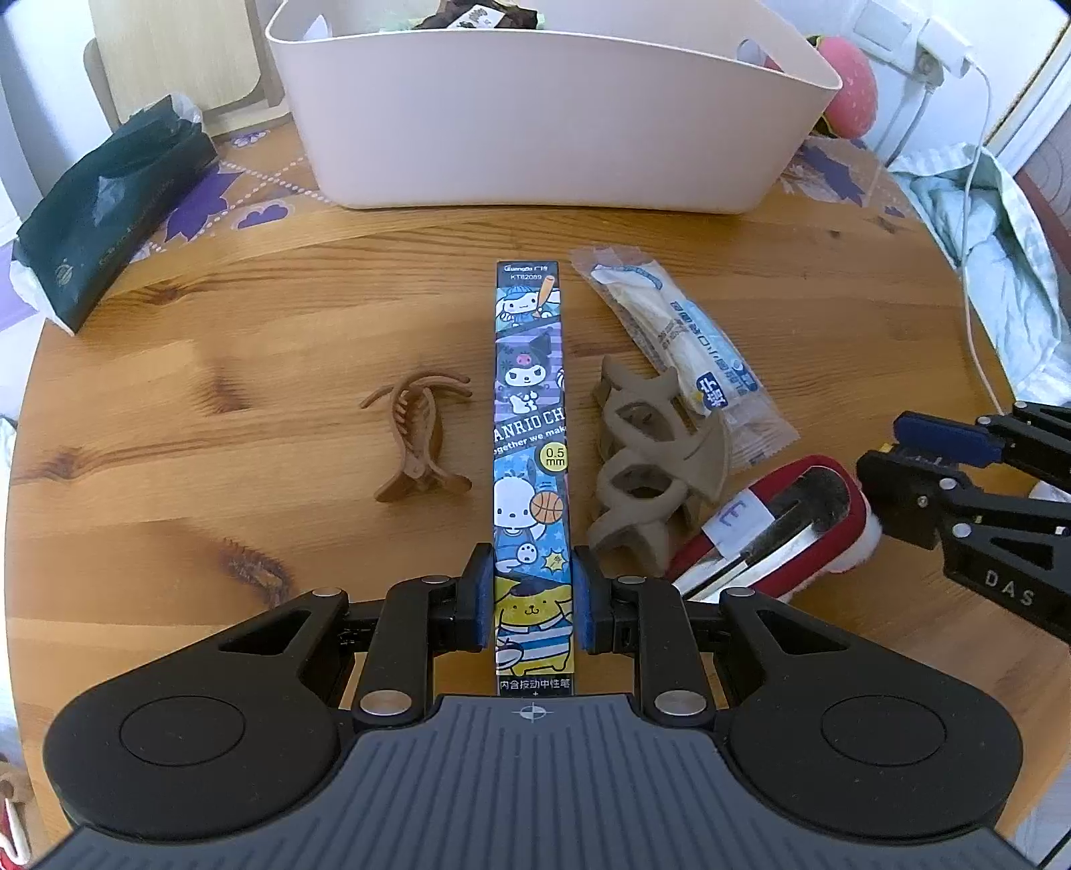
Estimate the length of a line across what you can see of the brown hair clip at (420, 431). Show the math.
Real size ≈ 4.8 cm
Endpoints: (412, 375), (428, 487)
Apparent size = sqrt((428 - 412)^2 + (487 - 375)^2) = 113 px
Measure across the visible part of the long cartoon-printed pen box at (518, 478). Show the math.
Real size ≈ 2.1 cm
Endpoints: (492, 479), (567, 478)
Apparent size = sqrt((567 - 492)^2 + (479 - 478)^2) = 75 px
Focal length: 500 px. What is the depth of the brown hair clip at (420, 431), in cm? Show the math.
Distance = focal length * real size / apparent size = 500 * 4.8 / 113 = 21.2 cm
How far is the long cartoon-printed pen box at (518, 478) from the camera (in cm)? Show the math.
Distance = focal length * real size / apparent size = 500 * 2.1 / 75 = 14.0 cm
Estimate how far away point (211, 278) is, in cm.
22.4
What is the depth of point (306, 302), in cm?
22.4
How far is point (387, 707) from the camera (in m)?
0.060
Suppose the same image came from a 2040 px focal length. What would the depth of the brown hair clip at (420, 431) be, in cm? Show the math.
Distance = focal length * real size / apparent size = 2040 * 4.8 / 113 = 86.7 cm
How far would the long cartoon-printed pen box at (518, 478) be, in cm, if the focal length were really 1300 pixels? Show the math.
Distance = focal length * real size / apparent size = 1300 * 2.1 / 75 = 36.4 cm
